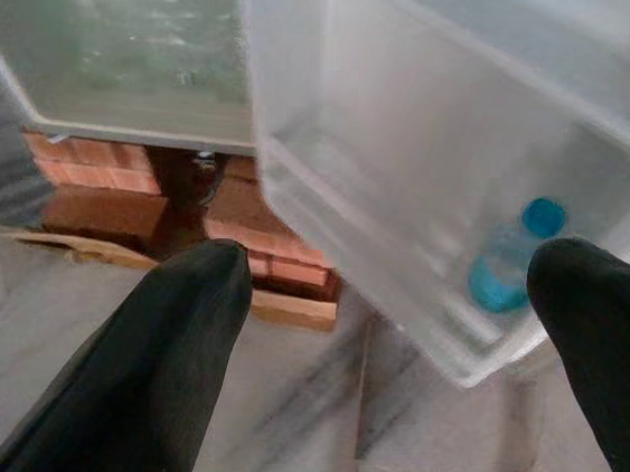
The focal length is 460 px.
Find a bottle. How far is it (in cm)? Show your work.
Position in the image: (498, 271)
Edges: (488, 309), (539, 198)
Apparent size = √((539 - 488)² + (309 - 198)²) = 122 px
Physical size ≈ 10.9 cm
Depth = focal length · physical size / apparent size = 460 · 10.9 / 122 = 41.1 cm
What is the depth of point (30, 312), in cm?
80.6
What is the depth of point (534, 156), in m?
0.357
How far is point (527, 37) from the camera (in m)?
0.272
